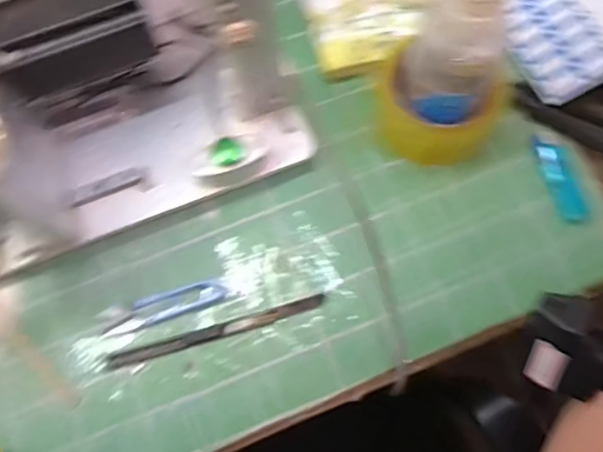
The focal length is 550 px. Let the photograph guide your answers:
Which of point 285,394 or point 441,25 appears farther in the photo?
point 285,394

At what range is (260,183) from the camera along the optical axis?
457mm

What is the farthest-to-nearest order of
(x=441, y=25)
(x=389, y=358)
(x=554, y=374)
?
(x=389, y=358) > (x=441, y=25) > (x=554, y=374)

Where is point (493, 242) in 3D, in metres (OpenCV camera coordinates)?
(0.153, 0.013, 0.435)

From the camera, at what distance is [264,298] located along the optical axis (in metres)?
0.43

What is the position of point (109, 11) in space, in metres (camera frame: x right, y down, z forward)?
(-0.133, -0.149, 0.384)

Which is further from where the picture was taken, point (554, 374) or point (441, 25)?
point (441, 25)

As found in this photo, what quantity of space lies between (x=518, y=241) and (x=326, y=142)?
0.17 m

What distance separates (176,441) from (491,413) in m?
0.25

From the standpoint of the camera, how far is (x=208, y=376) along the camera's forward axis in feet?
1.36

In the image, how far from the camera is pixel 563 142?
450mm

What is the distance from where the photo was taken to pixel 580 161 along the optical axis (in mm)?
447

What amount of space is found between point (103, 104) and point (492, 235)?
0.34 metres

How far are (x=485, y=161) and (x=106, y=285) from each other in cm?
32.7

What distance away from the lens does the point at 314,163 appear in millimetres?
451

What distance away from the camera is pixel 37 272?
44.4cm

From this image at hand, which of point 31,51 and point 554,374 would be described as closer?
point 554,374

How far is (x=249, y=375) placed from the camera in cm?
41.5

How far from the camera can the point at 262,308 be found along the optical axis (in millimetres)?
428

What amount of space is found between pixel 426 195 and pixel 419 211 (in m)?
0.02

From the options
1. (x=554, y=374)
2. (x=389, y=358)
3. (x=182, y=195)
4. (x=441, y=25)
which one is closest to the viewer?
(x=554, y=374)

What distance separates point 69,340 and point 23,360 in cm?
3.8

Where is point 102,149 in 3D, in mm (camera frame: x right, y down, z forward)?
(-166, -63, 459)
